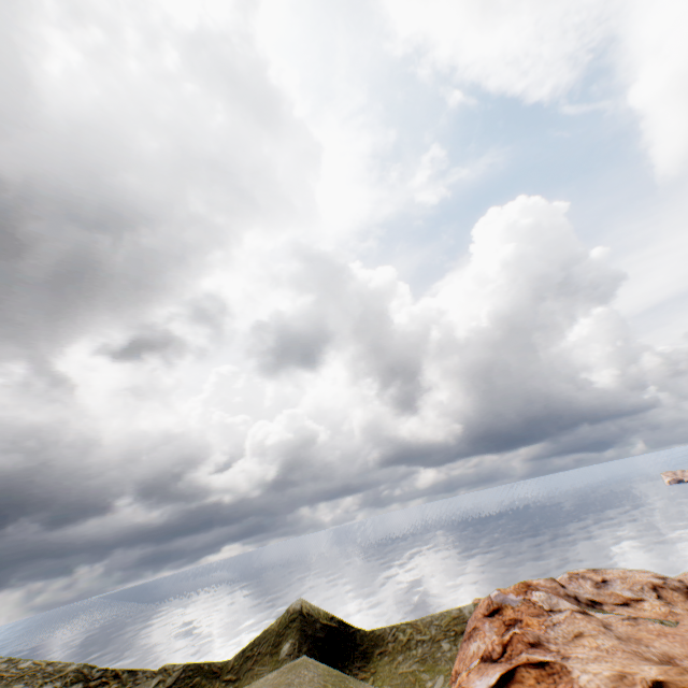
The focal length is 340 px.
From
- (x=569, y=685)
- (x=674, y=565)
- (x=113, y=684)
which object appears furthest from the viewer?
(x=674, y=565)

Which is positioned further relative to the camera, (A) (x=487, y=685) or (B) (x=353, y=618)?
(B) (x=353, y=618)

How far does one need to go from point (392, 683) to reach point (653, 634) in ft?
49.7

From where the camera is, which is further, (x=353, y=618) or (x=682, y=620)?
(x=353, y=618)

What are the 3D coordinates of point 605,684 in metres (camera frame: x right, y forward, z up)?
(9.77, 12.84, -12.70)

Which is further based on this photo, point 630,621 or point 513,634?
point 630,621

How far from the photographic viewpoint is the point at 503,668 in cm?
1540

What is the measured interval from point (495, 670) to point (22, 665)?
33.2 metres

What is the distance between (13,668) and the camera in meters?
25.0

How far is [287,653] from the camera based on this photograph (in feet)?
75.7

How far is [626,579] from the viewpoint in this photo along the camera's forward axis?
110ft

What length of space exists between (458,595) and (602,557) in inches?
1373

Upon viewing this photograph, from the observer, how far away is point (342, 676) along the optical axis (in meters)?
9.84

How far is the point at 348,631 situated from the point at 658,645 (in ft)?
61.1

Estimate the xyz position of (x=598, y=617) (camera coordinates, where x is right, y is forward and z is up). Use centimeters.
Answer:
(1515, 2050, -1630)

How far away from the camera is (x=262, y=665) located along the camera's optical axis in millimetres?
23328

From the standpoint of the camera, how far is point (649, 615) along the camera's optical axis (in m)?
27.2

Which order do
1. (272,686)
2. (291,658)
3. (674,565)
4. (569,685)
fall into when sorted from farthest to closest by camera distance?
1. (674,565)
2. (291,658)
3. (569,685)
4. (272,686)

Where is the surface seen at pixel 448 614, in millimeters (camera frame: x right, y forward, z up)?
(7908, 25953, -20398)

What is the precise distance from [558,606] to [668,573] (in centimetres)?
6856

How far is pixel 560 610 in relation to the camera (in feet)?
67.4

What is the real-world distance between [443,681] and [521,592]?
24.5ft

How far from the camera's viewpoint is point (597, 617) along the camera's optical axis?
20438 mm
